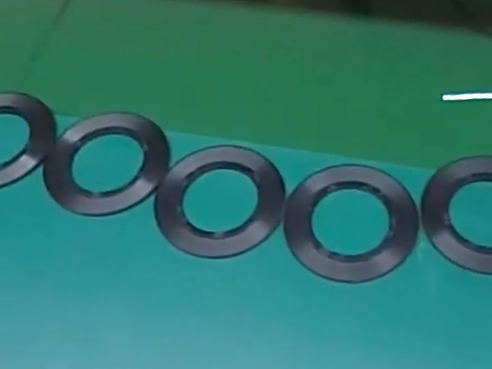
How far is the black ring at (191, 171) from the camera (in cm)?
52.9
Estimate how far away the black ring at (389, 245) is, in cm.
51.5
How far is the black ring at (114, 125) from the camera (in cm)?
54.6
